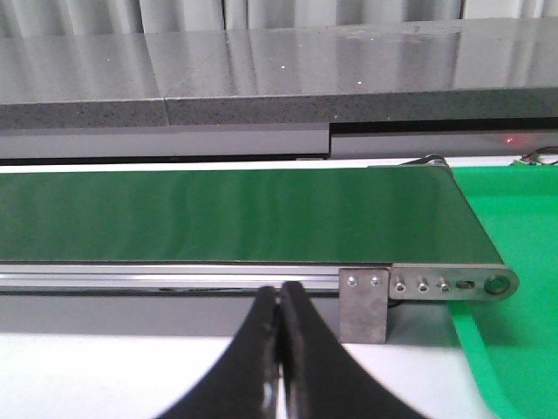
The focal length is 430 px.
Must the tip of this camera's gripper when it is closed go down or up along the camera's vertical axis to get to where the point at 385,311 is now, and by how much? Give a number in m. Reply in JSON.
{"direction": "down", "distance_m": 0.047}

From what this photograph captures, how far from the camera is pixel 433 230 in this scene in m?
0.320

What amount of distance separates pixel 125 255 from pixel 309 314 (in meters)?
0.249

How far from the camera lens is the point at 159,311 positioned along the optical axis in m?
0.363

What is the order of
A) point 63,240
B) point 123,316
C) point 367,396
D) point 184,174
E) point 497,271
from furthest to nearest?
point 184,174 → point 123,316 → point 63,240 → point 497,271 → point 367,396

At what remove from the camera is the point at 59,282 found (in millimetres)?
317

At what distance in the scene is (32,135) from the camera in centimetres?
62.6

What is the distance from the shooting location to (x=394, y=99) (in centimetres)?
54.7

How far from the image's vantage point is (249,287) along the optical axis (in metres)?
0.307

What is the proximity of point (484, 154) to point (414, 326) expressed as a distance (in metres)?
0.353

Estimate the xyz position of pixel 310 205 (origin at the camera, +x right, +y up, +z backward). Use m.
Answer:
(0.029, -0.005, -0.361)

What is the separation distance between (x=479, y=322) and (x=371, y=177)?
149mm

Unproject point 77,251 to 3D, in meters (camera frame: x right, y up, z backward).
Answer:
(-0.147, -0.039, -0.320)

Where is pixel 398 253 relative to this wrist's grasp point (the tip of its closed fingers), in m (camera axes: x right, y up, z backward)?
(0.081, -0.005, -0.181)

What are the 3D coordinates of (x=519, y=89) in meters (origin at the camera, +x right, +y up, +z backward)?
(0.297, 0.134, -0.530)

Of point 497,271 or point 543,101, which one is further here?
point 543,101

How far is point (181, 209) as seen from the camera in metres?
0.368

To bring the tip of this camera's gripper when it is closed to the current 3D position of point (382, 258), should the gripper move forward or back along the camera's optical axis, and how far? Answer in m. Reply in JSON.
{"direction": "forward", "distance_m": 0.177}

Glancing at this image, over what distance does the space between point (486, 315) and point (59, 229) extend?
1.128 ft

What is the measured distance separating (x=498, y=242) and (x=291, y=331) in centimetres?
38.9

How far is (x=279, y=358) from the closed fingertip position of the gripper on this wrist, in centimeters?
3.2

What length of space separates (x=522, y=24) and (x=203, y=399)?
1.118m

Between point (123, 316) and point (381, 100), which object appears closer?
point (123, 316)

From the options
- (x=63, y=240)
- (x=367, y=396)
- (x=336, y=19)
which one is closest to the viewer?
(x=367, y=396)

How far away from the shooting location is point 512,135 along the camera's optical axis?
578 mm

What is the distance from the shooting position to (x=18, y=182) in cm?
43.3

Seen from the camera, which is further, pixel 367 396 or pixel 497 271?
pixel 497 271
